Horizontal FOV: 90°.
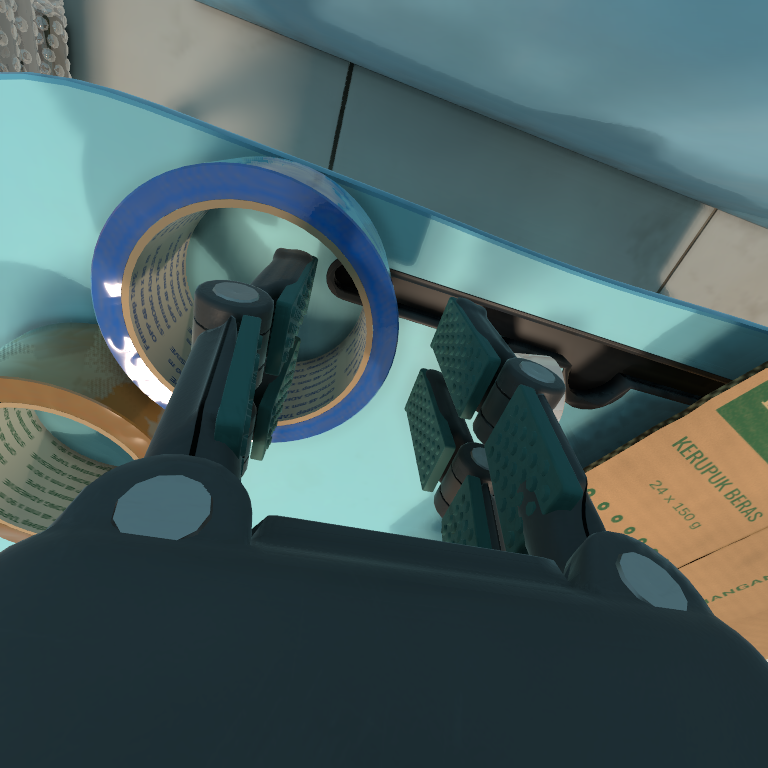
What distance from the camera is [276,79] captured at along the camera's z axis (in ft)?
1.094

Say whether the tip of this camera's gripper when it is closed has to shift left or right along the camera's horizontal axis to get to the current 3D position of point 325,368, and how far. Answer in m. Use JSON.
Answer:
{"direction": "left", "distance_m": 0.021}

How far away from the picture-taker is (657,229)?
418mm

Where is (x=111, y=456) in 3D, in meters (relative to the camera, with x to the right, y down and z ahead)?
(-0.151, 0.040, 0.214)

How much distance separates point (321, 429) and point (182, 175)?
0.093 m

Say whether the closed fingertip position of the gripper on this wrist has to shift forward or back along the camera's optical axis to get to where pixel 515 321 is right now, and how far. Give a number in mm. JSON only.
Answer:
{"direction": "forward", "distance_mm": 66}

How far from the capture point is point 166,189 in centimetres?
10.5

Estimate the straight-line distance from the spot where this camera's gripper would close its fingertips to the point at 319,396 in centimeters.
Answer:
3.5

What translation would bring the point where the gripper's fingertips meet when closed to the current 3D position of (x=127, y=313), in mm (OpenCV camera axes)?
(-76, -16, -6)

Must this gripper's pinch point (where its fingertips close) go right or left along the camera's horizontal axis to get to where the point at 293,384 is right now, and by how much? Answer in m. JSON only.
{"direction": "left", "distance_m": 0.034}

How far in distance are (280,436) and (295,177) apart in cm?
9.2

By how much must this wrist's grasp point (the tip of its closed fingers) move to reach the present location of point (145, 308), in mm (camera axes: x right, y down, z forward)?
(-76, -19, 3)

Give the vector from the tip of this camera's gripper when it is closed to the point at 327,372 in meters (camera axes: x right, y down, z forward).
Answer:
(-0.019, 0.002, 0.040)

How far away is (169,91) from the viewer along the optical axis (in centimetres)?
33.4

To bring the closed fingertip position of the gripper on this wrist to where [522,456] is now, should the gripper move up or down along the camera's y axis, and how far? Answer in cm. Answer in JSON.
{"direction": "down", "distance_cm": 2.1}

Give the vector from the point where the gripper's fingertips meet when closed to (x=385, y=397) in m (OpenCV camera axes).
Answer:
(0.007, 0.014, 0.074)

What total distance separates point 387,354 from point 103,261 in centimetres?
9.1

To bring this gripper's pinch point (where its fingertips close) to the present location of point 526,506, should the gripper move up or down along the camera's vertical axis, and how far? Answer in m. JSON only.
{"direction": "down", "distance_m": 0.029}

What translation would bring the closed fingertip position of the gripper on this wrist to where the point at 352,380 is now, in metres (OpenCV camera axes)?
(-0.006, 0.006, 0.012)

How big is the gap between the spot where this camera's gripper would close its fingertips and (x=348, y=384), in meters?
0.017
